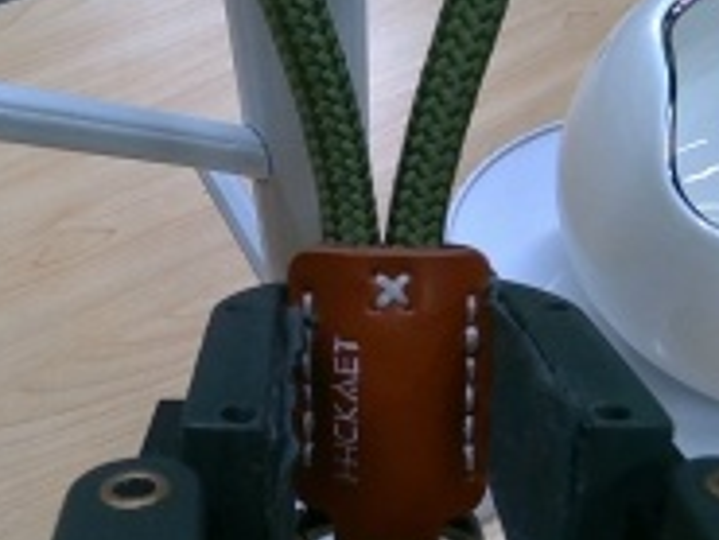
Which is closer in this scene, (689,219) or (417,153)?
(417,153)

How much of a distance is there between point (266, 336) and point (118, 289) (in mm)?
216

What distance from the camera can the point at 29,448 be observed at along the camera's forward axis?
247 mm

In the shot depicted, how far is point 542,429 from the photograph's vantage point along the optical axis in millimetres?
85

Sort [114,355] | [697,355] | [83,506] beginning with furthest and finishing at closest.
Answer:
[114,355]
[697,355]
[83,506]

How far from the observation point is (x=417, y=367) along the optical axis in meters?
0.095

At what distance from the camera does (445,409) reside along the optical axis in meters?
0.096

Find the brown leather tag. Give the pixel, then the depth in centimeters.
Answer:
(386, 398), 9.4 centimeters

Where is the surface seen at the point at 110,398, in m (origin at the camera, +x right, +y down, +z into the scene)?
(-0.079, 0.041, 0.260)

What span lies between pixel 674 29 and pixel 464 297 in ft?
0.517

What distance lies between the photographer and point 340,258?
0.314ft

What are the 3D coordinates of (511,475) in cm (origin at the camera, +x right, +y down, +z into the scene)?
(1.6, 2.3, 9.2)

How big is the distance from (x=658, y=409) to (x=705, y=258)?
0.124 metres

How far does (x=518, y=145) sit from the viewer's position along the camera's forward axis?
13.18 inches

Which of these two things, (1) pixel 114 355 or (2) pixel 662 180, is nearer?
(2) pixel 662 180

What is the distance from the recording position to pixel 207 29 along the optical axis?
0.408 metres

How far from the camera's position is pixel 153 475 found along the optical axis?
2.84 inches

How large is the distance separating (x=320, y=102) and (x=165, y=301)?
8.01 inches
